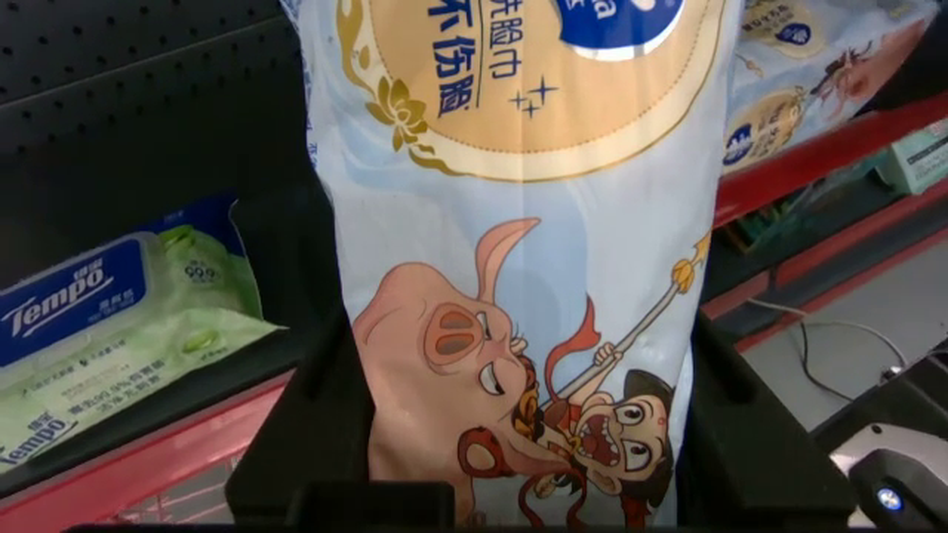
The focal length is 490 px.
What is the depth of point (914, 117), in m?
0.422
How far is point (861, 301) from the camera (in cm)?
123.3
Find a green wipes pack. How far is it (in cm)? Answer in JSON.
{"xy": [137, 313], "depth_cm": 25.2}
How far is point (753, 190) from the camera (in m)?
0.383
